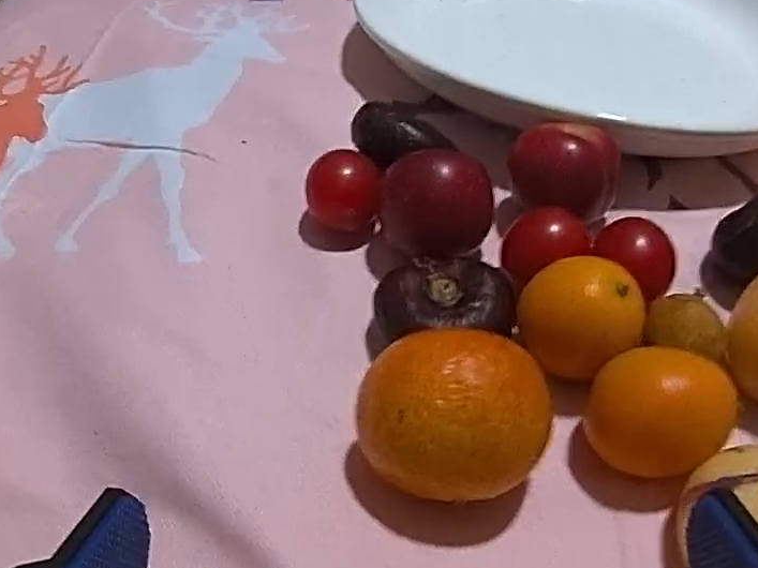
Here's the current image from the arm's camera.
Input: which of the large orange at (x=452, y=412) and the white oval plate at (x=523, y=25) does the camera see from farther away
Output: The white oval plate is the more distant one.
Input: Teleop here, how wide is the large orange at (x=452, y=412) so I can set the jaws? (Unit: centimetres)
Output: 4.5 cm
